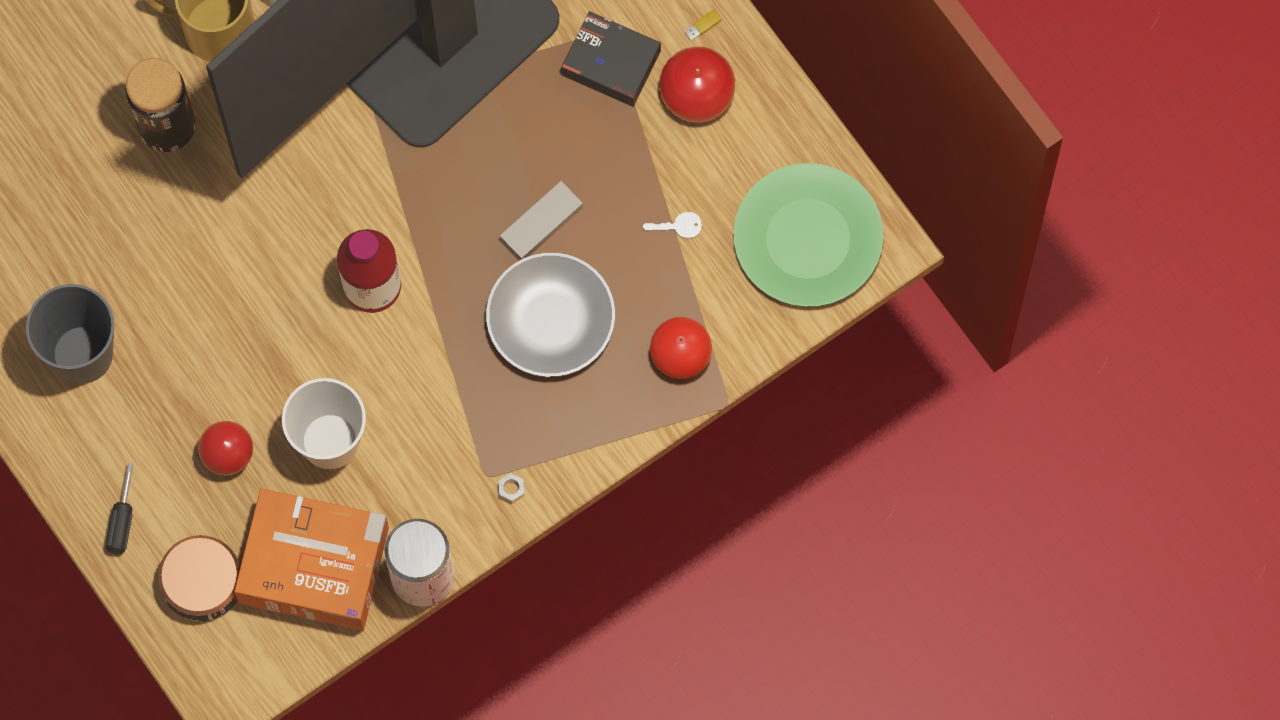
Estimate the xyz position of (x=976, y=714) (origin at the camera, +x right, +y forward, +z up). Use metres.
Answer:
(0.392, 5.656, -0.413)

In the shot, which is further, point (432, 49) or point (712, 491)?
point (712, 491)

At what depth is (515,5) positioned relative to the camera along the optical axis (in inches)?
203.67

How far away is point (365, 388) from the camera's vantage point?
5.07 m

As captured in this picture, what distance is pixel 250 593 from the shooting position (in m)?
4.96

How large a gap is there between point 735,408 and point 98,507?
988 mm

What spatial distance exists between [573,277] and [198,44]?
0.47m

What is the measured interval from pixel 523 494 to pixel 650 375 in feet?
0.61

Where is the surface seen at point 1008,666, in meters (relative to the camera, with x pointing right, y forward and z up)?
(0.431, 5.671, -0.358)

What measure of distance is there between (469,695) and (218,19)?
0.93 metres

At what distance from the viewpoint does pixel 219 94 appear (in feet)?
15.60

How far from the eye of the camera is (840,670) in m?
5.67

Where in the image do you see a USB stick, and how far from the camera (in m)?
[703,25], 5.169 m

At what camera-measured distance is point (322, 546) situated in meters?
4.97

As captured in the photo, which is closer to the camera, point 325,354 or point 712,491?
point 325,354

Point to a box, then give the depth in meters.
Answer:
(311,559), 4.968 meters

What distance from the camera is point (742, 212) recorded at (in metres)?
5.10

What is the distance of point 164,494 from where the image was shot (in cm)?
504.6
